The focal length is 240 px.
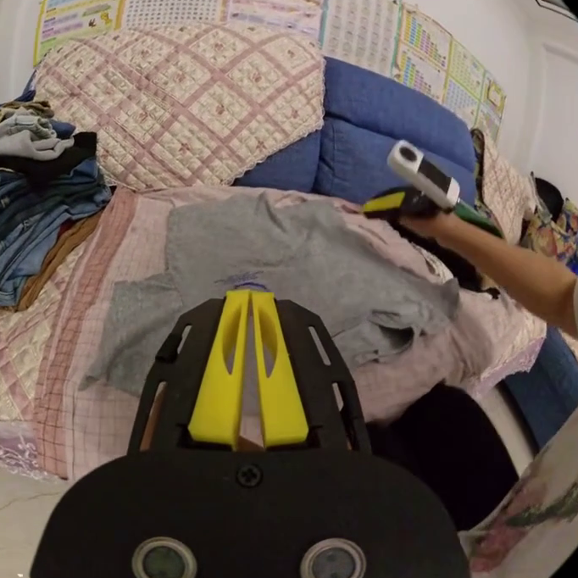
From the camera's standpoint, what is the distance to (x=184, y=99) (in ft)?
4.74

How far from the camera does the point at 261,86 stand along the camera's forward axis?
161.4 cm

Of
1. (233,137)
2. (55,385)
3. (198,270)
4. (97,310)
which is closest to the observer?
(55,385)

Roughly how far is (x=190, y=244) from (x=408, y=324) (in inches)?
53.22

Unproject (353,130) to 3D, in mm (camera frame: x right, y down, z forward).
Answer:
(721, -1620, 2134)

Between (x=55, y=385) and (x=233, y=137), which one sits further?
(x=233, y=137)

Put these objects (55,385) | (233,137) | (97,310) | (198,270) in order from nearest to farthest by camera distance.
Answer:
(55,385) → (97,310) → (198,270) → (233,137)

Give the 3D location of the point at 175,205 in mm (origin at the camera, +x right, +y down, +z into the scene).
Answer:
(-874, -664, 1653)

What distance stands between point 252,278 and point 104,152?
168.4cm

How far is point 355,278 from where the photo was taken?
147.9cm

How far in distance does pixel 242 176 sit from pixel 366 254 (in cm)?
124.4

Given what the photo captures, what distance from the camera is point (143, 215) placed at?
148.4 centimetres

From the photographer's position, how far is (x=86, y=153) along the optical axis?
46.12 inches

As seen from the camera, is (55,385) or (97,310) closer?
(55,385)

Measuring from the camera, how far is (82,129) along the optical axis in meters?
1.21

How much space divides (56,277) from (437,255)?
301.9 centimetres

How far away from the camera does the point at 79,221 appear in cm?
123.9

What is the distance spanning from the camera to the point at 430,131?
2.30m

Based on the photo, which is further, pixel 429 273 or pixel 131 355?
pixel 429 273

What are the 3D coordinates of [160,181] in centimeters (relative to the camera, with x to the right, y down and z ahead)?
(-105.5, -92.1, 169.6)

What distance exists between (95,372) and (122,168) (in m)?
1.70

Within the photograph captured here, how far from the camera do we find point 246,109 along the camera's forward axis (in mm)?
1662

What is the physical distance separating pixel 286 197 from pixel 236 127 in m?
0.77
